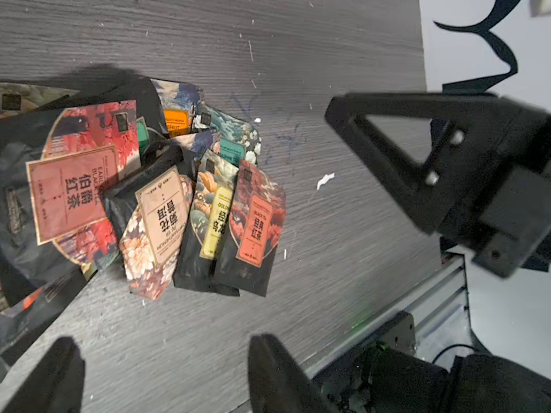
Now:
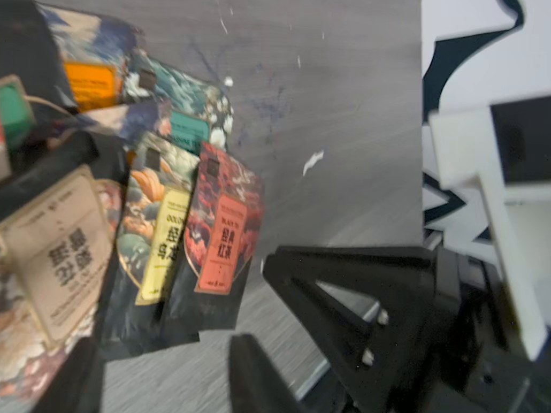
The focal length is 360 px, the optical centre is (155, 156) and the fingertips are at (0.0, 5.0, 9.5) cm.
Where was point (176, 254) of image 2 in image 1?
[224, 229]
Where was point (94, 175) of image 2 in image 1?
[179, 171]
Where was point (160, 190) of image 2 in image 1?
[214, 186]
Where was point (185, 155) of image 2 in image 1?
[229, 166]
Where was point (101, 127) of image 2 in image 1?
[182, 145]
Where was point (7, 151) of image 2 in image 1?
[140, 155]
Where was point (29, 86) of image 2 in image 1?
[147, 122]
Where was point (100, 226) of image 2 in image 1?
[182, 202]
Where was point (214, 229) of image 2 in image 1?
[249, 217]
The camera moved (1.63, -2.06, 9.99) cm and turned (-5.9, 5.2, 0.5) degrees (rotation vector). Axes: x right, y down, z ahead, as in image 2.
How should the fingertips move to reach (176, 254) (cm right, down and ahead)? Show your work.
Match in image 1: (224, 229)
Lens distortion: small
With the camera's turn undone = (224, 229) rotated by (5.9, -5.2, -0.5) degrees = (190, 190)
Shift in y = 190 - 254 = -64 px
Pixels from centre = 190 - 156 = 34 px
Depth = (focal length × move down - pixels from centre × move ahead) / shift = (360 × (-2.06) - 34 × 9.99) / (-64) = (-741.6 - 339.66) / (-64) = -1081.26 / (-64) = 16.9 cm
Right of the camera ≈ 1.0 cm
Down from the camera ≈ 4.3 cm
From the fingertips = (right, down, depth) - fingertips = (1.0, 4.3, 16.9) - (0.0, 5.0, 9.5) = (1.0, -0.7, 7.4) cm
If I closed now, would that point be between the fingertips? no
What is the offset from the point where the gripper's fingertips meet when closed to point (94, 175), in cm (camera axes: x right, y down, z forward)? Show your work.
Match in image 1: (179, 171)
Lens distortion: small
With the camera's turn undone = (179, 171) rotated by (5.9, -5.2, -0.5) degrees = (146, 134)
Shift in x = 146 - 94 = 52 px
Pixels from centre = 146 - 155 = -9 px
Depth = (focal length × move right - pixels from centre × move ahead) / shift = (360 × 1.63 - (-9) × 9.99) / 52 = (586.8 - (-89.91)) / 52 = 676.71 / 52 = 13.0 cm
Right of the camera = (x - centre x) × depth / focal length = (94 - 155) × 13.0 / 360 = -2.2 cm
Down from the camera = (y - centre y) × depth / focal length = (175 - 156) × 13.0 / 360 = 0.7 cm
From the fingertips = (right, down, depth) - fingertips = (-2.2, 0.7, 13.0) - (0.0, 5.0, 9.5) = (-2.2, -4.3, 3.5) cm
If I closed now, would that point be between the fingertips? no
